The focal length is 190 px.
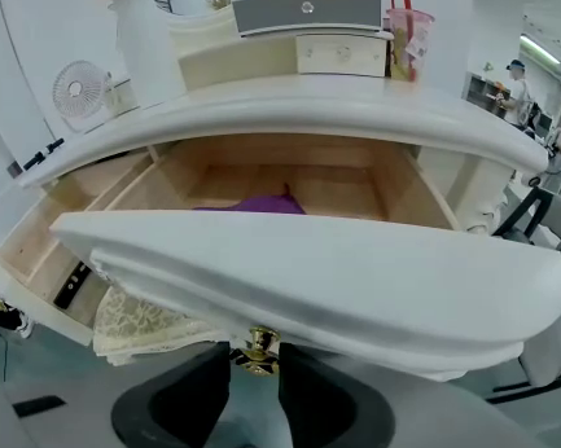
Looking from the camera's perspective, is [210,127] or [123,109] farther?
[123,109]

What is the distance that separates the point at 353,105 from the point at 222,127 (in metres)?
0.111

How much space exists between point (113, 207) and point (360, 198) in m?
0.306

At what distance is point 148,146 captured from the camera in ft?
0.813

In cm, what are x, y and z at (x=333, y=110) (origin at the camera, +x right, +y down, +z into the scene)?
(4.1, -8.4, 13.8)

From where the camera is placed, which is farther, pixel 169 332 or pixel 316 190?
pixel 169 332

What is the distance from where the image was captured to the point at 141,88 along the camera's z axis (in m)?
0.263

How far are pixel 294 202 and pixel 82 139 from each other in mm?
507

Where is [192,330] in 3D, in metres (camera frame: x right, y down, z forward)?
(-0.169, 0.207, 0.321)

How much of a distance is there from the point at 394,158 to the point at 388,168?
20mm

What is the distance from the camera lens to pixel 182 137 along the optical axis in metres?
0.184

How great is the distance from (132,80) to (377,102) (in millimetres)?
386

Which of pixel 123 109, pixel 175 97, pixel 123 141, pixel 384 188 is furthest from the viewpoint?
pixel 123 109

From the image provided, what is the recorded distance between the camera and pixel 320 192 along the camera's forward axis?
10.80 inches

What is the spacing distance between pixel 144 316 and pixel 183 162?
1.081 feet

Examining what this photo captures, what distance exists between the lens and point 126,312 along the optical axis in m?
0.325

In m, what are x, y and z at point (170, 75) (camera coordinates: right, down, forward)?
(-0.181, -0.268, 0.273)

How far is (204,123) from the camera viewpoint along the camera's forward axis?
6.55 inches

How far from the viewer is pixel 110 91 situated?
33.1cm

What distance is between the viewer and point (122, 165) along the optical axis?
28.4cm

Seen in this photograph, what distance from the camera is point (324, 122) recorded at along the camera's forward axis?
0.146 m

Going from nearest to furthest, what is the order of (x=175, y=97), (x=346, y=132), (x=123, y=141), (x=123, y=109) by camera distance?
(x=346, y=132), (x=123, y=141), (x=175, y=97), (x=123, y=109)

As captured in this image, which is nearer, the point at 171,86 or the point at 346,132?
the point at 346,132
